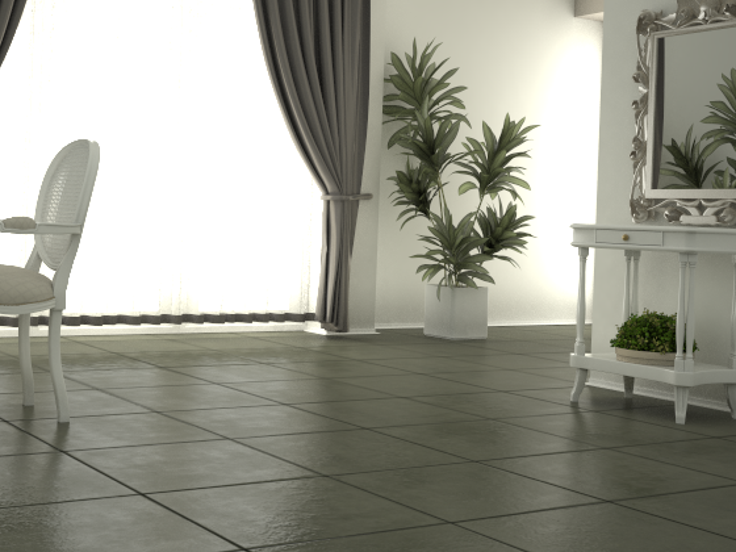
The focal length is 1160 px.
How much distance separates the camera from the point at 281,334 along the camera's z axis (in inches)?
307

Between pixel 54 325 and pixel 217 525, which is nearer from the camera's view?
pixel 217 525

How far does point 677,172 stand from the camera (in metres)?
5.46

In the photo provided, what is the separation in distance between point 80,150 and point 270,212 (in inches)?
124

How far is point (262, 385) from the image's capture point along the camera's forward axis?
539cm

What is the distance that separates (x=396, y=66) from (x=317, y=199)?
116 cm

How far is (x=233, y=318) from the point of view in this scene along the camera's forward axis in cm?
741

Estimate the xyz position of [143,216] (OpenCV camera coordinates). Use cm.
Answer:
(-136, -36, 697)

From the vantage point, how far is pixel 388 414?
476 cm

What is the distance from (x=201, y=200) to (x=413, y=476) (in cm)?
396

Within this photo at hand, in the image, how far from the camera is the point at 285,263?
7585 millimetres

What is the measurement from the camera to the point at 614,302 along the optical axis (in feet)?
19.2

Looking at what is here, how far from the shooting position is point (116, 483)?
3.32 meters

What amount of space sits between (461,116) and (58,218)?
4.29 meters

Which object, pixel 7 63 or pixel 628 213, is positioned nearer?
pixel 628 213

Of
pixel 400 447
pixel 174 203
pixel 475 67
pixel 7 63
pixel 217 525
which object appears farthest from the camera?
pixel 475 67

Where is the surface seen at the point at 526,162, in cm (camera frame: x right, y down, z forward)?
(125, -91, 931)

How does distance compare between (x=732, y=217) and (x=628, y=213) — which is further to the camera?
(x=628, y=213)

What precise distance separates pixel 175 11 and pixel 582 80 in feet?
12.8

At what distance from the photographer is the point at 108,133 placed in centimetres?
682

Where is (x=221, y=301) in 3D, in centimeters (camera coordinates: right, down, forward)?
(-93, 16, 732)

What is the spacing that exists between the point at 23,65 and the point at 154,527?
15.3 ft

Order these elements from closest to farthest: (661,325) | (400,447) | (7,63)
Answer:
(400,447), (661,325), (7,63)
